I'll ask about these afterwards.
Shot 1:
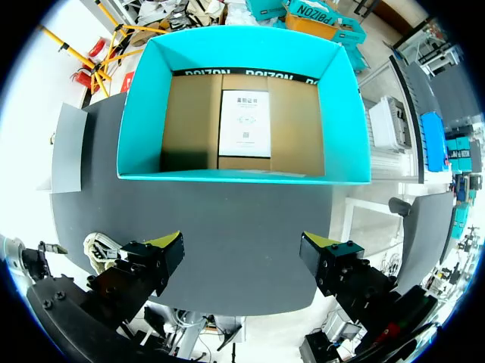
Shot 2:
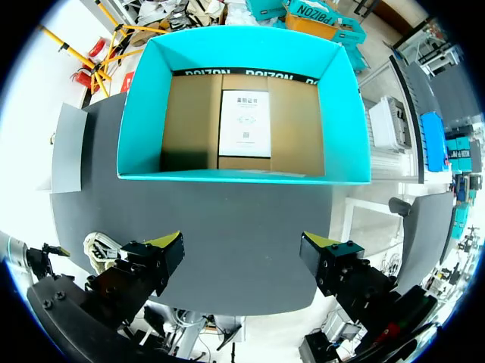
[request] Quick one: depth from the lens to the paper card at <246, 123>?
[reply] 350 millimetres
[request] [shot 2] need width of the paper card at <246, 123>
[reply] 115 millimetres
